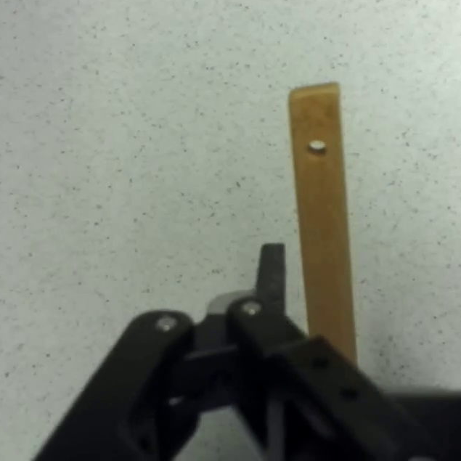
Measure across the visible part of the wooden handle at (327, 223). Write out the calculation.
Actual size ≈ 1.3 cm
Endpoints: (299, 226), (347, 222)
Apparent size = √((347 − 299)² + (226 − 222)²) = 48 px
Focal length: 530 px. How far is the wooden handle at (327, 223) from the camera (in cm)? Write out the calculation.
Depth = focal length × actual size ÷ apparent size = 530 × 1.3 ÷ 48 = 14.4 cm
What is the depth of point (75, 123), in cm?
31.2
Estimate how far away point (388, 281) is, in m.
0.287
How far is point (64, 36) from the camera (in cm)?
31.4
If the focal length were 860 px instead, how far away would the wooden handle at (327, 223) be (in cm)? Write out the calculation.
Depth = focal length × actual size ÷ apparent size = 860 × 1.3 ÷ 48 = 23.3 cm
